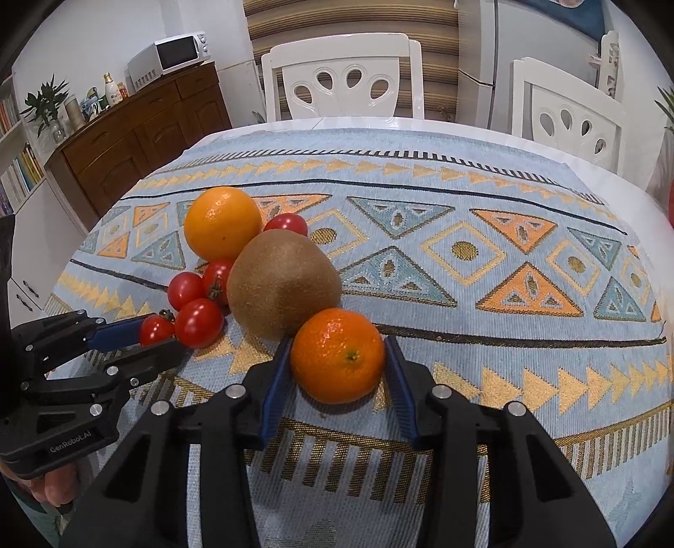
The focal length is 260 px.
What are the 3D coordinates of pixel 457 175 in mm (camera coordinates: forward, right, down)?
(213, 113, -98)

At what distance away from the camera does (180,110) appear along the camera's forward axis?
1022mm

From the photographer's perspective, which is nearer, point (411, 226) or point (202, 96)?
point (411, 226)

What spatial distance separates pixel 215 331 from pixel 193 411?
72mm

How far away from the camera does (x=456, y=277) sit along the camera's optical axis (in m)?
0.15

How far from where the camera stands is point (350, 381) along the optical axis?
0.320 feet

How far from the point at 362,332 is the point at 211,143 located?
48.0 cm

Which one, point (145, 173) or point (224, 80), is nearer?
point (145, 173)

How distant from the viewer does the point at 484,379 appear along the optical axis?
11.2cm

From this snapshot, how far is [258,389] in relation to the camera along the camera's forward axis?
0.265 ft

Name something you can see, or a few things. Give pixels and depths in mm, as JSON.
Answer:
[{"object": "white chairs", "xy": [343, 80], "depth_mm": 457}, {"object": "small mandarin", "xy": [338, 354], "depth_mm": 98}]

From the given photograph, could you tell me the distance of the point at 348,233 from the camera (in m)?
0.18

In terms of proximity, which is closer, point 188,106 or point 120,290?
point 120,290

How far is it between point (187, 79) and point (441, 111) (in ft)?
5.01

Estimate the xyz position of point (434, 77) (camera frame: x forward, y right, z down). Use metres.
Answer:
(1.115, 0.575, -1.185)

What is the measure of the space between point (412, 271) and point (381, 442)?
10.1 cm

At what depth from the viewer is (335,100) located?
0.49 m

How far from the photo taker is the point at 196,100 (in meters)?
1.10
